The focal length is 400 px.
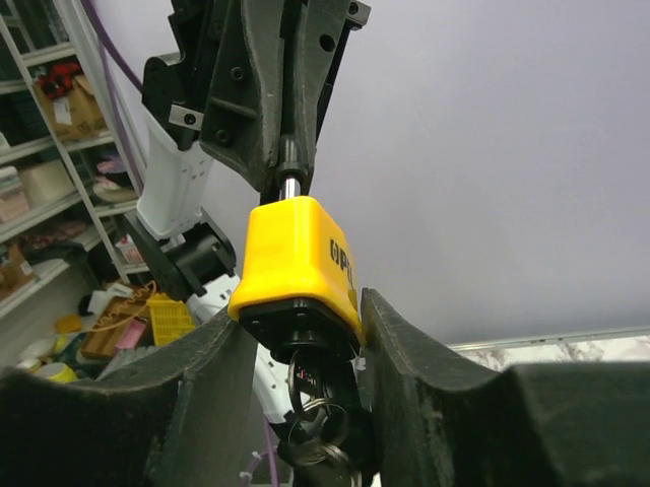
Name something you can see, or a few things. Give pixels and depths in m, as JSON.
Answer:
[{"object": "padlock", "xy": [297, 266], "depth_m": 0.106}]

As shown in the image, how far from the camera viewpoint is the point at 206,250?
50.4 centimetres

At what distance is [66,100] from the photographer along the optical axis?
1.939m

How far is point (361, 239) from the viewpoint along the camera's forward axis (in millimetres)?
725

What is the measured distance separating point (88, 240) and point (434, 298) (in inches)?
92.36

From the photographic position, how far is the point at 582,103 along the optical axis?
0.579m

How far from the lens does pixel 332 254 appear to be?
122 mm

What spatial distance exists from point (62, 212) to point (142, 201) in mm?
2493

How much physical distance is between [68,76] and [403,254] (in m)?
1.970

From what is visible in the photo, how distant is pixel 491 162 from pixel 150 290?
2.046 m

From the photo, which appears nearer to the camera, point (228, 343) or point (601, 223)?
point (228, 343)

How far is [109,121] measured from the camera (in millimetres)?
629

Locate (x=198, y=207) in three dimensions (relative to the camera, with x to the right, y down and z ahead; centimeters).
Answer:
(-15.1, -4.5, 46.7)

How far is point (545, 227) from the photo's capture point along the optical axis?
0.672 m

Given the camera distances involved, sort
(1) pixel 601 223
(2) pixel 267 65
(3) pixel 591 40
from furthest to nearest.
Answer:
(1) pixel 601 223
(3) pixel 591 40
(2) pixel 267 65

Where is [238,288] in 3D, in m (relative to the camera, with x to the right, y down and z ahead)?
(-0.025, 0.012, 0.111)

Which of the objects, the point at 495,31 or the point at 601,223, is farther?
the point at 601,223

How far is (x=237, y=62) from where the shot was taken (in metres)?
0.187
